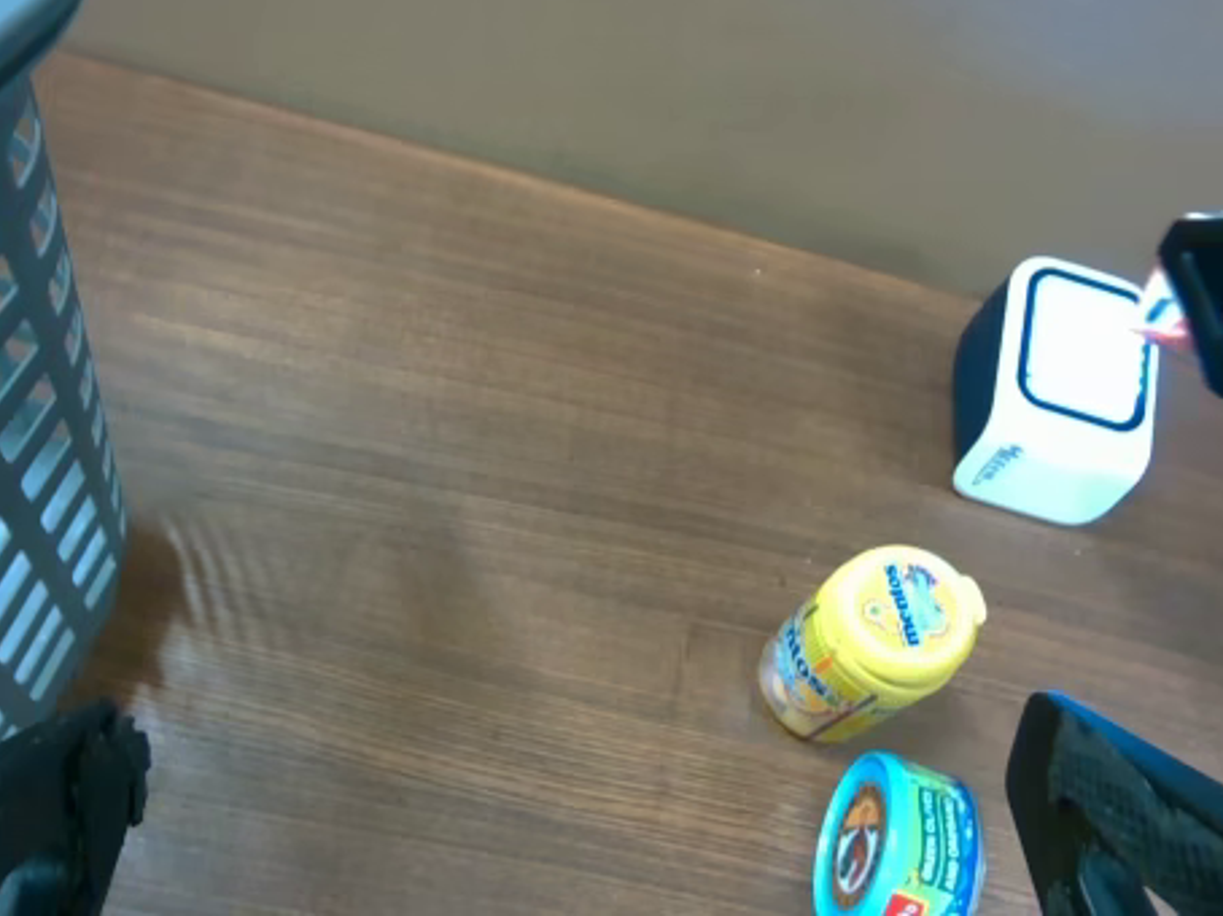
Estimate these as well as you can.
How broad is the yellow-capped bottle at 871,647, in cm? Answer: 5.4
